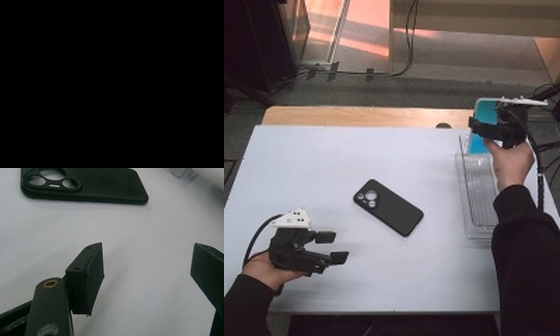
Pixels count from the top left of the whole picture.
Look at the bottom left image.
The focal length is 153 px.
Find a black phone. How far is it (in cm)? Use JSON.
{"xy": [85, 185], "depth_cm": 19.8}
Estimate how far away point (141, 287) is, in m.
0.165
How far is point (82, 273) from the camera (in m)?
0.070
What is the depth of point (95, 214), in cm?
19.2
